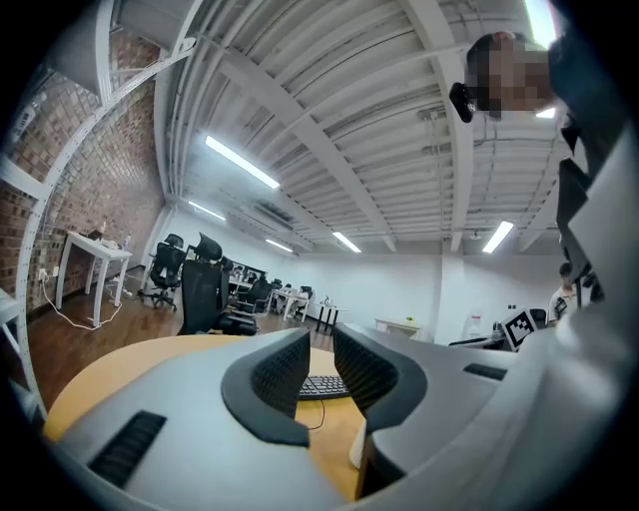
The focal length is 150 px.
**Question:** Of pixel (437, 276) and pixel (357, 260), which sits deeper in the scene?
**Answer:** pixel (357, 260)

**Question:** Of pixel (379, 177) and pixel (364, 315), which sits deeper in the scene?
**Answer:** pixel (364, 315)

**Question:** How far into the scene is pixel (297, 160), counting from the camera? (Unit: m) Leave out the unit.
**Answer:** 2.12

